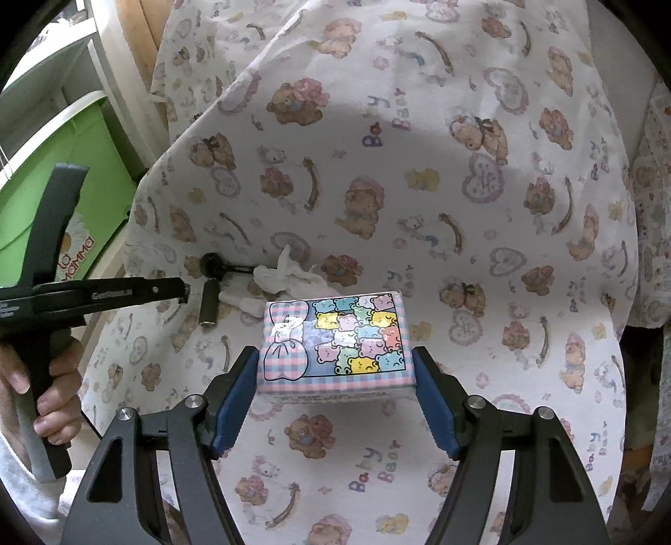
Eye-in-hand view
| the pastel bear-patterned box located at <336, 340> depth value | 4.5 inches. |
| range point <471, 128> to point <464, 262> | 3.8 inches. |
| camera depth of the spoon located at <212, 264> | 9.4 inches. |
